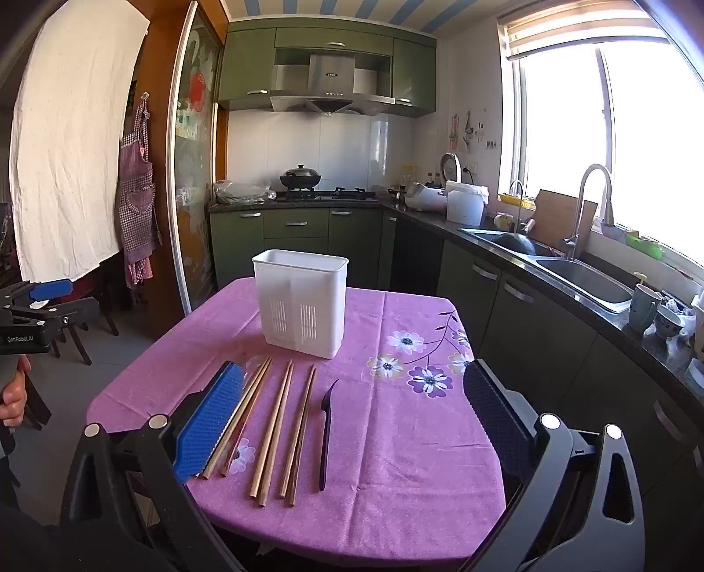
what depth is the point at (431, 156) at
201.1 cm
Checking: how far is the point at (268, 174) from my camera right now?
214.4 cm
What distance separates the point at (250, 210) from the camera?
175.7 cm
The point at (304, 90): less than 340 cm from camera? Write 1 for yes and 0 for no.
1
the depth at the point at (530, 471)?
5.0 cm
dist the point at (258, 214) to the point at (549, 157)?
191.8 cm
